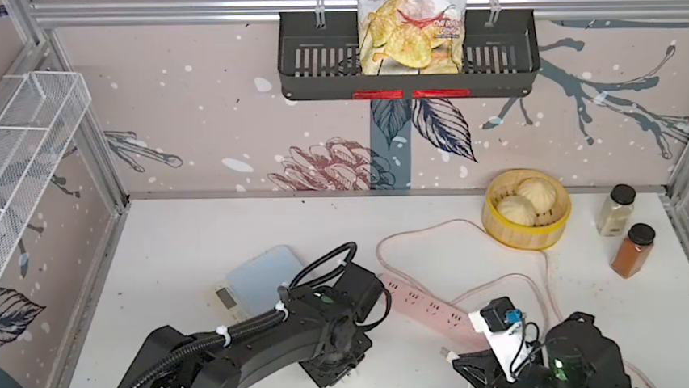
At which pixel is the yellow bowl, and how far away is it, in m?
(528, 210), 1.116 m
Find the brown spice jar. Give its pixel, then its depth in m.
(630, 258), 1.067 m
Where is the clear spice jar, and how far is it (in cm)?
(613, 221), 112.0 cm
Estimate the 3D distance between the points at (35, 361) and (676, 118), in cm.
127.7
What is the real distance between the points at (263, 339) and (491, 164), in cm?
78.8
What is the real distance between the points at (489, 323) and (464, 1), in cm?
49.9
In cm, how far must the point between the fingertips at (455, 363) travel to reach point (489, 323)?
12.5
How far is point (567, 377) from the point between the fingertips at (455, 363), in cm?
19.8
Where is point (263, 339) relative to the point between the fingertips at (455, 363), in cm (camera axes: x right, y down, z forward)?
-21.9, -6.3, -18.8
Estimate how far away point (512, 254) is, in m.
1.13
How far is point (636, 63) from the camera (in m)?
1.08
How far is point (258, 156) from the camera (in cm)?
122.0
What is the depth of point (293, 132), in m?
1.17
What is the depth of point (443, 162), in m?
1.24
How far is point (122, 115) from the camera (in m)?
1.13
